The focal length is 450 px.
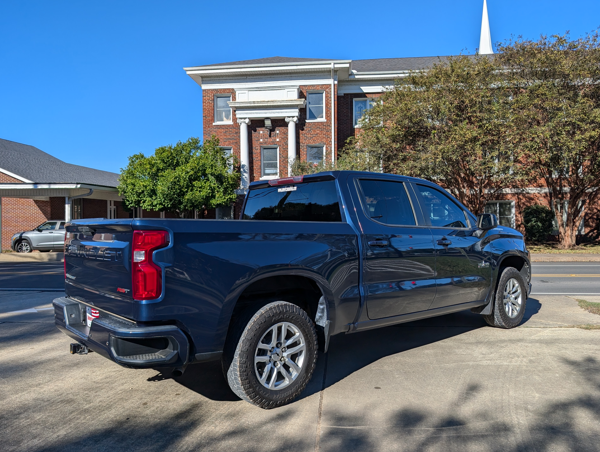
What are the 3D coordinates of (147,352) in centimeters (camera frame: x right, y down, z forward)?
(-102, 84, 302)

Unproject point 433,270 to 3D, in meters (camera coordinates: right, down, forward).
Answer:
(1.39, 0.46, 4.73)

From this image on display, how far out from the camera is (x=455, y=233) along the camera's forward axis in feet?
16.8

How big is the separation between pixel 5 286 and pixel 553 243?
82.9 feet

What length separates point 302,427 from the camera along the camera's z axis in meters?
3.21

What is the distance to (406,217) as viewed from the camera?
4.70m

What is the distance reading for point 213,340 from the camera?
3.22 m

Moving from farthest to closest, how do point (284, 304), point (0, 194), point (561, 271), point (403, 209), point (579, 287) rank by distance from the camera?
point (0, 194)
point (561, 271)
point (579, 287)
point (403, 209)
point (284, 304)

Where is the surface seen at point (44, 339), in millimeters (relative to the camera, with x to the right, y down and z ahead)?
(-3129, 1391, 5493)

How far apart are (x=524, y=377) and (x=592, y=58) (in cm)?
1885

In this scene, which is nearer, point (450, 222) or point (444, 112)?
point (450, 222)

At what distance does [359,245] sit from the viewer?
404cm

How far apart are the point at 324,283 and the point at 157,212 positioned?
3093 cm

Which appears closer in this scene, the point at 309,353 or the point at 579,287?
the point at 309,353

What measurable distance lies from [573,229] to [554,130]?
709 centimetres

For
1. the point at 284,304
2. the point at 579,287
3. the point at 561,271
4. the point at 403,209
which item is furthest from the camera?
the point at 561,271

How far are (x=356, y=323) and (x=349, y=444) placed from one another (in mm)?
1263

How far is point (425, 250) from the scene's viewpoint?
4662 millimetres

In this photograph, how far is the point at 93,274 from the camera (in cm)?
347

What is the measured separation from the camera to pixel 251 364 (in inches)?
132

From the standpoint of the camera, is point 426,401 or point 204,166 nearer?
point 426,401

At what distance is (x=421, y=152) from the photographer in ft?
63.7

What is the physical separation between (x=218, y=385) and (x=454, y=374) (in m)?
2.18
